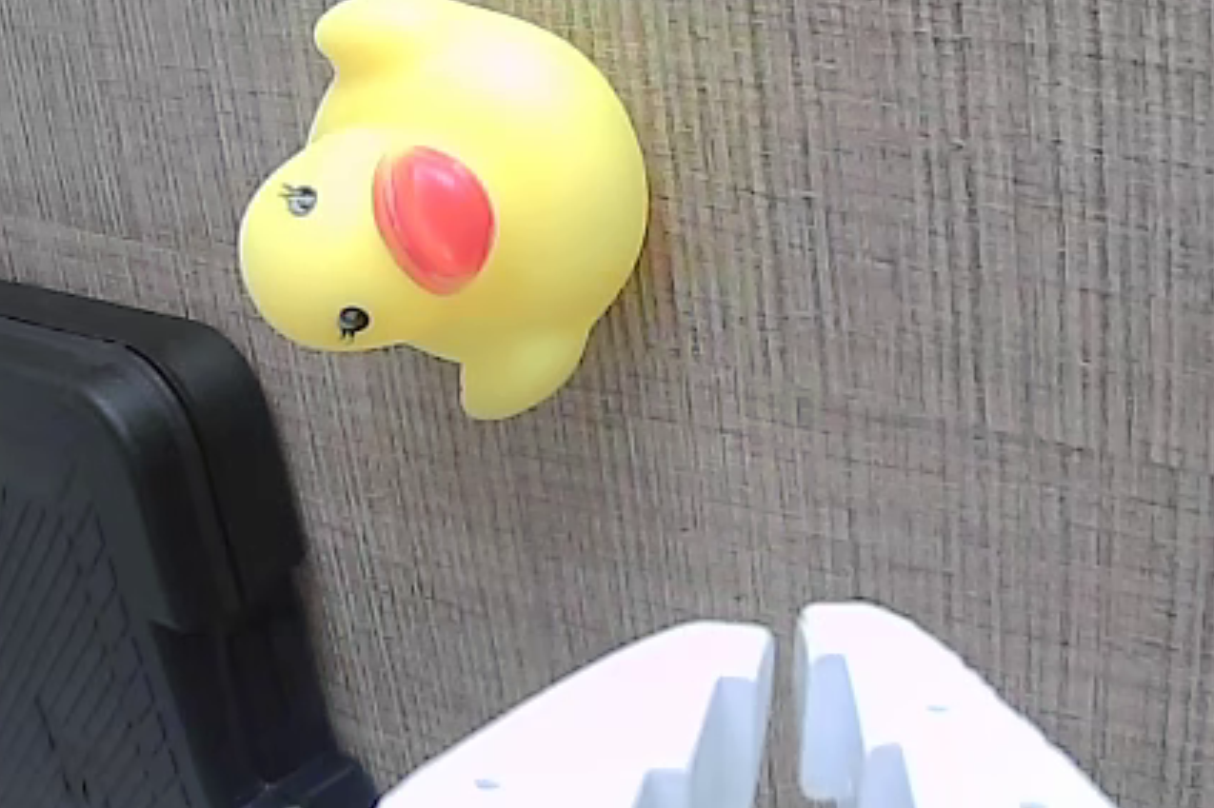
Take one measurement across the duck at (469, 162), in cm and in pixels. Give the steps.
Physical size: about 3.2 cm
Opposite edges: (400, 343), (524, 21)
Apparent size = sqrt((524 - 400)^2 + (343 - 21)^2) = 345 px
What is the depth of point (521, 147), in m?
0.136
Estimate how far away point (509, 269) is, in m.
0.137
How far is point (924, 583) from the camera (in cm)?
14.8
